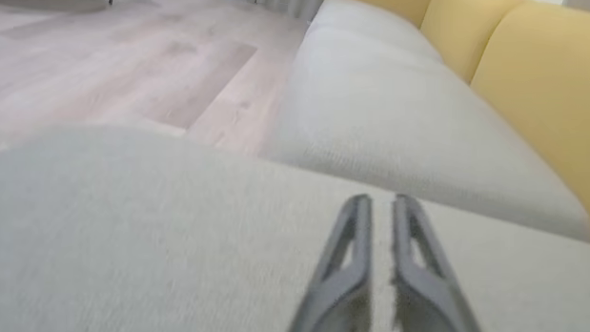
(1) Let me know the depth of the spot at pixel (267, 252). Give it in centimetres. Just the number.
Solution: 37.4
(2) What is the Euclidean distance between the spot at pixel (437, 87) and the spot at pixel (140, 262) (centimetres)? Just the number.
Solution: 91.7
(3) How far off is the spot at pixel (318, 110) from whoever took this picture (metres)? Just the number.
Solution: 0.798
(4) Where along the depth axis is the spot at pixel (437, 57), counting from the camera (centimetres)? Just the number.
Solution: 158.2
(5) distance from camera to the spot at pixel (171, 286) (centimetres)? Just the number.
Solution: 32.7
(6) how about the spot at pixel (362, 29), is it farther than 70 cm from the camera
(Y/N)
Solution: Y
